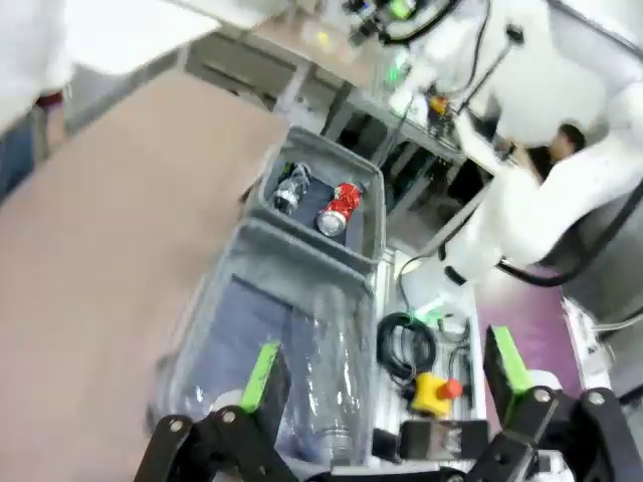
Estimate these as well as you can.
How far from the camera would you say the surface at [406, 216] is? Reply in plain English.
The distance between the lens and the surface at [406, 216] is 2.608 m.

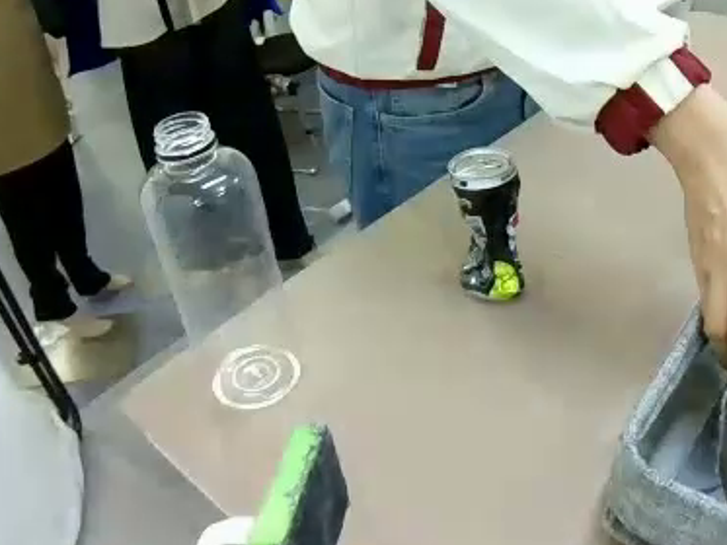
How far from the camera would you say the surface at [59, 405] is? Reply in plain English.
The distance between the lens and the surface at [59, 405] is 1.651 m.

